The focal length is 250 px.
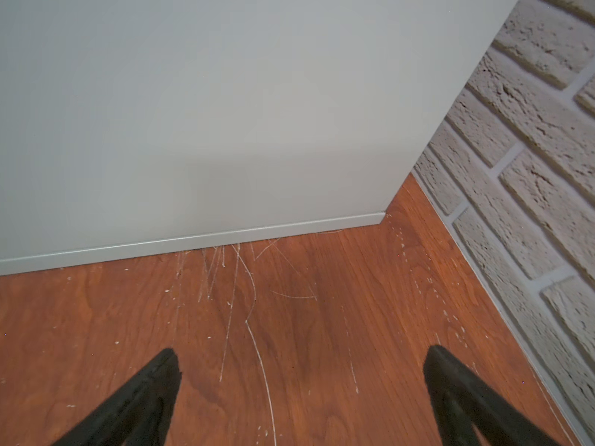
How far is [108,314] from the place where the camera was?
0.685 ft

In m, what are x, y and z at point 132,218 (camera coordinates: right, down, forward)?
(-0.130, -0.003, 0.201)

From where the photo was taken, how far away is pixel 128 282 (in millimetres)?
225

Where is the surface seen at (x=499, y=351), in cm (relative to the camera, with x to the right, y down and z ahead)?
(19.1, 11.3, 23.6)

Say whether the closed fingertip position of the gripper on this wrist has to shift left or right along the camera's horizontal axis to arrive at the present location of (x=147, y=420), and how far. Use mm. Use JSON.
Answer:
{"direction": "left", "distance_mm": 46}

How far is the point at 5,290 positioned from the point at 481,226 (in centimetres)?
49.2

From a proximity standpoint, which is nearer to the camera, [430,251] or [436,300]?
[436,300]

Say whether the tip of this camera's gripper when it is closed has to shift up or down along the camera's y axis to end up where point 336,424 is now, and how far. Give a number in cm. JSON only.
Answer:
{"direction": "down", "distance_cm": 9.2}

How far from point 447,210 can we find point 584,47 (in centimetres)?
20.5

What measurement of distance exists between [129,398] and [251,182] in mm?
150

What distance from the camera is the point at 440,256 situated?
288 millimetres

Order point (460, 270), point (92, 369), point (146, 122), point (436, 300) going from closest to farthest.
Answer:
1. point (146, 122)
2. point (92, 369)
3. point (436, 300)
4. point (460, 270)

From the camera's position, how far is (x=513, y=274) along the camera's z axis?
0.290 metres

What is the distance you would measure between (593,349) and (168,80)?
39.5 cm

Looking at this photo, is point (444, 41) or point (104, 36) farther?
point (444, 41)

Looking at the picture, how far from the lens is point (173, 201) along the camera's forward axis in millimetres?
196

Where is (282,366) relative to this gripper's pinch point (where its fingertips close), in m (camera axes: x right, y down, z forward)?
(-0.013, 0.060, 0.110)

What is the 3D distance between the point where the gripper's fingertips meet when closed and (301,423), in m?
0.128

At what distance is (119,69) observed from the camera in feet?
0.391

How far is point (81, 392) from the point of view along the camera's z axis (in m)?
0.180

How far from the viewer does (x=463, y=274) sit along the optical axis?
0.278 m

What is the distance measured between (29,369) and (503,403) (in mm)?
276

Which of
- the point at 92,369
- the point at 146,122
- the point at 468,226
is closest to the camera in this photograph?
the point at 146,122

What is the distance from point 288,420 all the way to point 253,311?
80 mm

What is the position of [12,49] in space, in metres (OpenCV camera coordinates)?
(-0.119, -0.069, 0.105)

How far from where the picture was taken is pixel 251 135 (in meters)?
0.166

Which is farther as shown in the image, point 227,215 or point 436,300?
point 436,300
